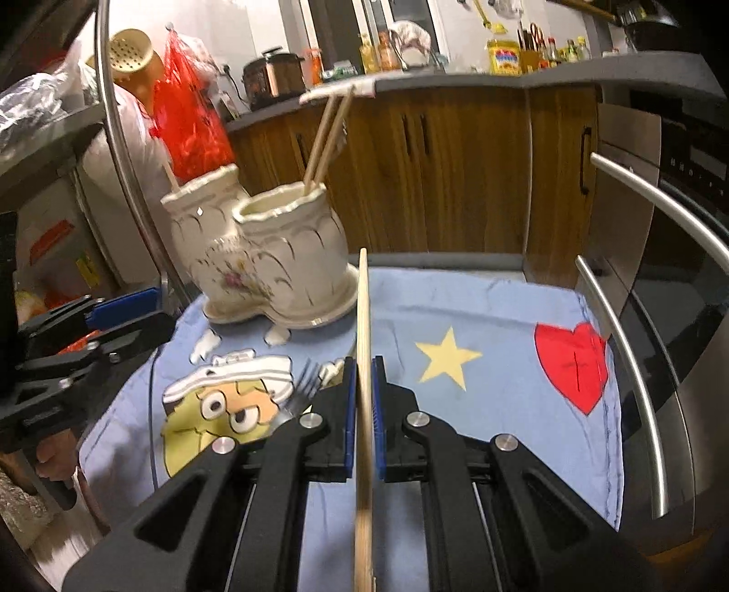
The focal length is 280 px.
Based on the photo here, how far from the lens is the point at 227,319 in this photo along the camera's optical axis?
0.262 metres

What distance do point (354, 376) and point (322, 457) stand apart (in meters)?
0.042

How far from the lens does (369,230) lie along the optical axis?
113.7 centimetres

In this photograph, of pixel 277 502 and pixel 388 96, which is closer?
pixel 277 502

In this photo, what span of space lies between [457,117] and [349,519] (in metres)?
1.023

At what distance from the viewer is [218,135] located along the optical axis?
0.796 meters

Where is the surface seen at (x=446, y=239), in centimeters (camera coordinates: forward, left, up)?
(107.5, -34.3, 23.7)

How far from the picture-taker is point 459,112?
0.743 meters

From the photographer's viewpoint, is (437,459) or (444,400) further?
(444,400)

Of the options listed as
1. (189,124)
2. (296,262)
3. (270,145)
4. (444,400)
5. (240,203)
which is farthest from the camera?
(270,145)

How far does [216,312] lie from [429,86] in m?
0.908

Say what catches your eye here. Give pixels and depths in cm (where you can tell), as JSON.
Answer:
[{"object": "cloth", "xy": [501, 319], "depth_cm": 21.4}, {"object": "chopstick", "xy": [363, 346]}]

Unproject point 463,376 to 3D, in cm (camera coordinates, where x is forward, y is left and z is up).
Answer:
(18.7, -7.3, -5.6)

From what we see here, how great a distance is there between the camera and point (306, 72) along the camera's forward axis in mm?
1088

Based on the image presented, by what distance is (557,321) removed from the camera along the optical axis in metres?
0.201

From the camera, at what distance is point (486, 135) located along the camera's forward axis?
76.7cm

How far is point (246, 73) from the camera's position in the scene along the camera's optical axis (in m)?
0.851

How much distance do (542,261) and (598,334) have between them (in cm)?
72.3
